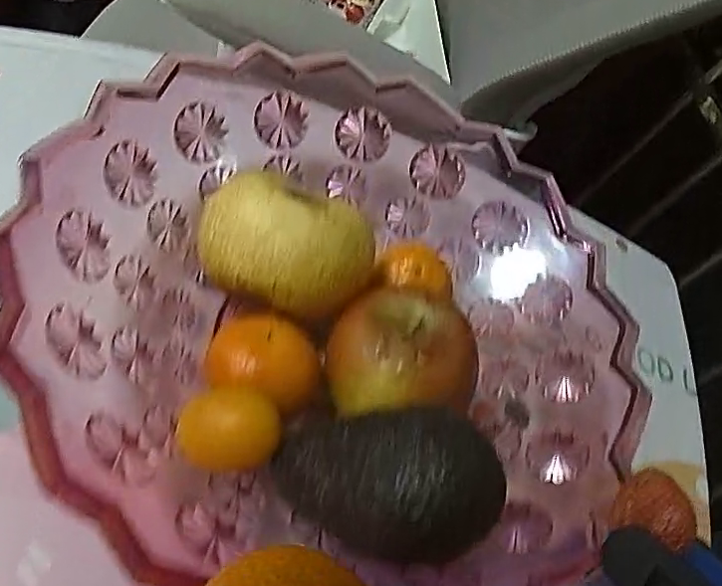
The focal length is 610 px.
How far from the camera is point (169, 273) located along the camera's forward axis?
25.8 centimetres

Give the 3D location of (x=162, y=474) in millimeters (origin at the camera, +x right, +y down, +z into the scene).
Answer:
(-66, 59, 190)

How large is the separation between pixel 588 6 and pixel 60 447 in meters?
0.524

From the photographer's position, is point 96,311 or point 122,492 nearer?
point 122,492

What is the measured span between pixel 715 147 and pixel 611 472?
0.540 metres

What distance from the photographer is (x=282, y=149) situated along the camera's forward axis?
301mm

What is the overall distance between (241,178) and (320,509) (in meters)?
0.134

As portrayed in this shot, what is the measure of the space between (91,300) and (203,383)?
0.061 metres

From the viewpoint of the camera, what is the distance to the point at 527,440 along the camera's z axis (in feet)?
0.876

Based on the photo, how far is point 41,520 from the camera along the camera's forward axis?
0.197 meters

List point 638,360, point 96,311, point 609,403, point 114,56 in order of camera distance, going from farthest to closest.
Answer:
point 638,360 → point 114,56 → point 609,403 → point 96,311

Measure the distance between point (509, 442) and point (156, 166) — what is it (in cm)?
19.8

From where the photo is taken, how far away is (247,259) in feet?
0.759

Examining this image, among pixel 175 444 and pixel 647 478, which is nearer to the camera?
pixel 647 478

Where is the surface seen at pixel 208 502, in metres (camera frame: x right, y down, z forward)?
(-0.052, 0.070, 0.194)

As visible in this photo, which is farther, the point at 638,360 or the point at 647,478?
the point at 638,360

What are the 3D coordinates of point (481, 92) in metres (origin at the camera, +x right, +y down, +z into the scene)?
(0.107, -0.181, 0.515)

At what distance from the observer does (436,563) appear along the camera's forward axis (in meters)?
0.193

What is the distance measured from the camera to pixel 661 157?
0.699 metres

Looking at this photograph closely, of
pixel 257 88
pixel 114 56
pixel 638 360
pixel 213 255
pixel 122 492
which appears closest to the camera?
pixel 122 492

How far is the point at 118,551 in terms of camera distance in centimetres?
14.4

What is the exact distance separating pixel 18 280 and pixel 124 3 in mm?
684

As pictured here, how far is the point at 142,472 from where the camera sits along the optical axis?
18.2cm
